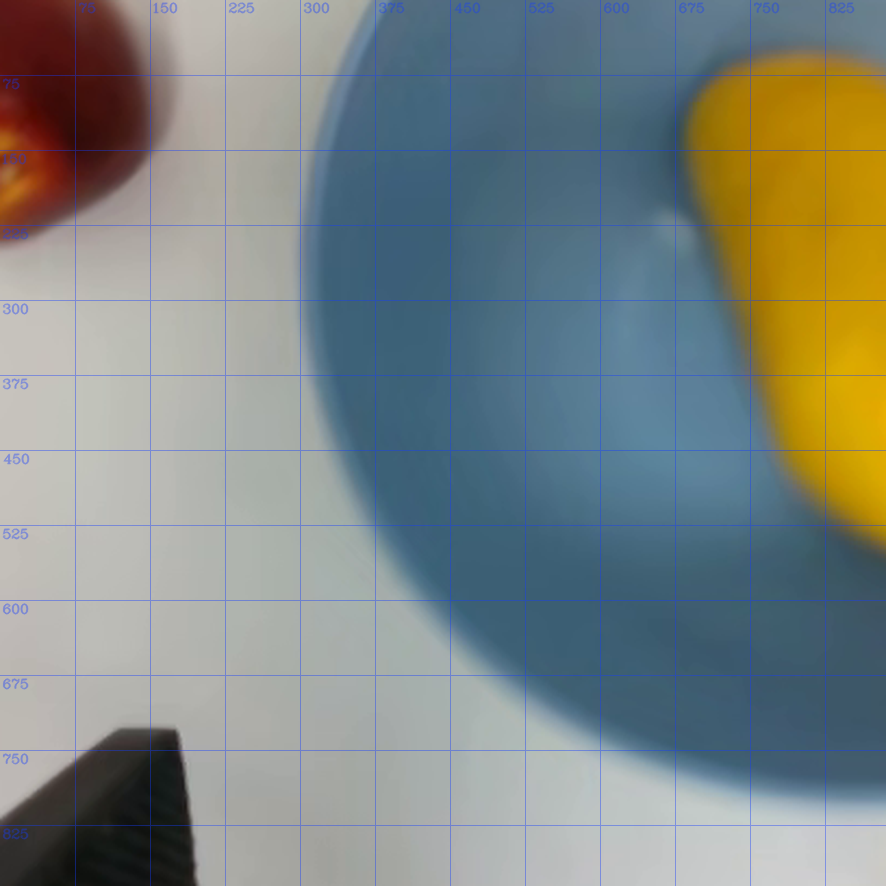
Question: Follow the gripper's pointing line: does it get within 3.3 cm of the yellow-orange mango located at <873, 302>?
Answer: No.

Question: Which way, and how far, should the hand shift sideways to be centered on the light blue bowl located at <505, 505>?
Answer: 2.1 cm to the left.

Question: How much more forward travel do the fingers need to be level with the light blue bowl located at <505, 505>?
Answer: 15.2 cm.

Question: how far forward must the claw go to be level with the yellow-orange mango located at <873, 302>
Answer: 13.8 cm.

